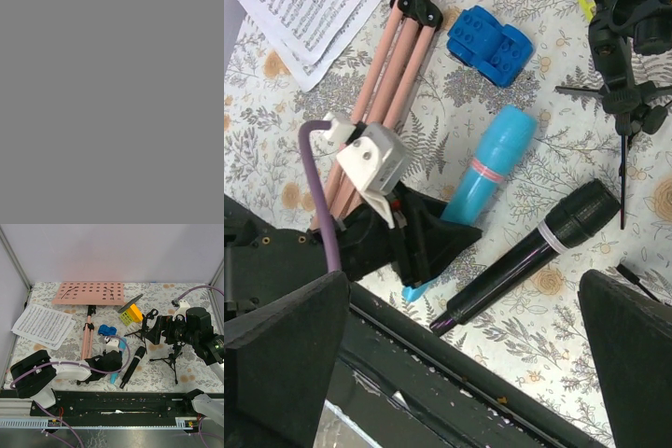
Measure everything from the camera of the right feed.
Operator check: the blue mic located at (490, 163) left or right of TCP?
To grasp the blue mic located at (490, 163), the jaws have to slide right.

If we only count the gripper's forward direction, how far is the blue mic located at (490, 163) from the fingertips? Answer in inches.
Along the tool axis, the blue mic located at (490, 163) sits beyond the tool tip by 8.4 in.

